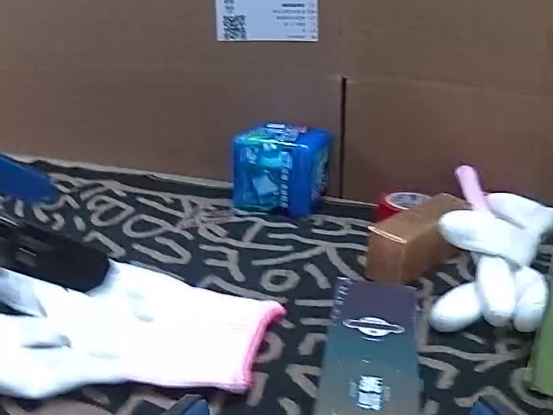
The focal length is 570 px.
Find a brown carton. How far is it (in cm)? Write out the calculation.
Position in the image: (413, 239)
Edges: (400, 211), (429, 270)
Size in the image = √((429 - 400)² + (270 - 211)²) = 66 px
True size ≈ 3.8 cm
Distance = focal length × true size / size in the image = 570 × 3.8 / 66 = 32.8 cm
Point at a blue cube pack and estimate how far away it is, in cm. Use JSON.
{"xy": [280, 169], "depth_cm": 39.0}
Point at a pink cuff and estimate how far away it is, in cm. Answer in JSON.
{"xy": [252, 340], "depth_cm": 25.8}
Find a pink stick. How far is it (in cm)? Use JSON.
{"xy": [476, 192], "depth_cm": 37.2}
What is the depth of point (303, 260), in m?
0.348
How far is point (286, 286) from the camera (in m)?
0.319
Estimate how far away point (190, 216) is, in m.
0.392
